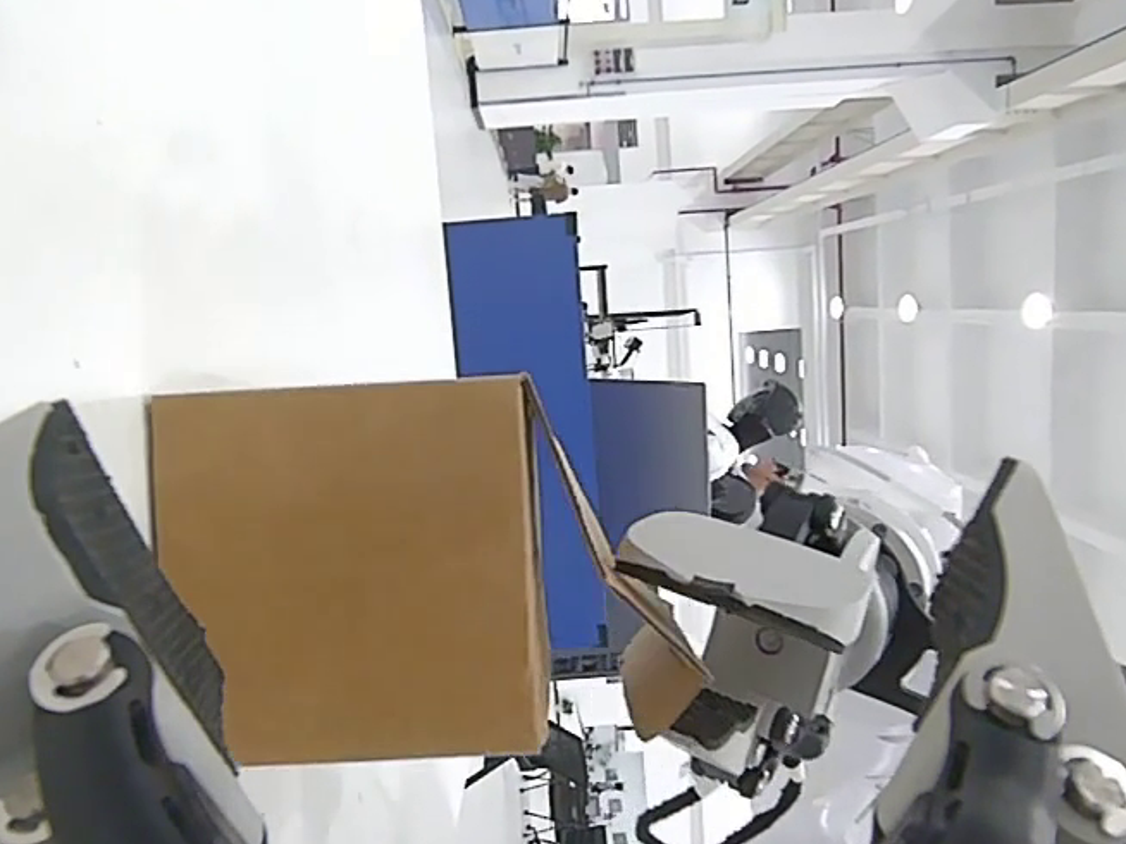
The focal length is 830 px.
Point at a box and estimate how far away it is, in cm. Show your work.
Position in the image: (352, 543)
Edges: (416, 383), (437, 754)
Size in the image = √((437 - 416)² + (754 - 383)²) = 372 px
Physical size ≈ 7.8 cm
Distance = focal length × physical size / size in the image = 830 × 7.8 / 372 = 17.4 cm
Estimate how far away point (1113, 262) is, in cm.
527.9
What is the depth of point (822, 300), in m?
7.49
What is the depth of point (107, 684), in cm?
7.9
